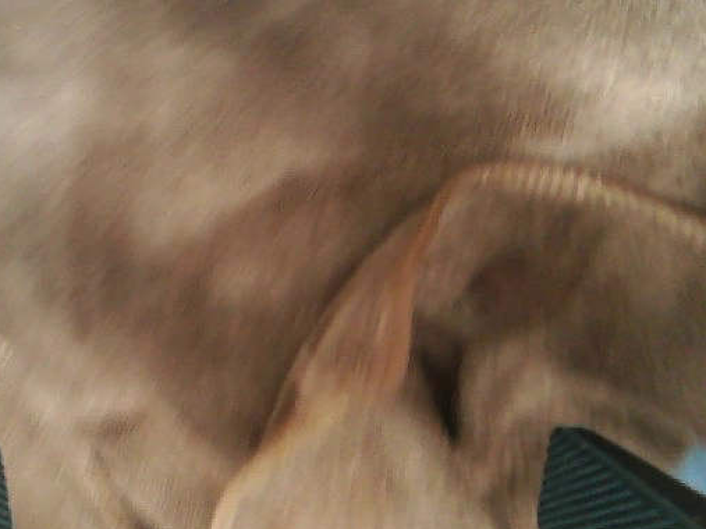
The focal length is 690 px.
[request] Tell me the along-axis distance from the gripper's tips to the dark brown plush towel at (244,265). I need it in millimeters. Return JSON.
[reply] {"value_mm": 58}
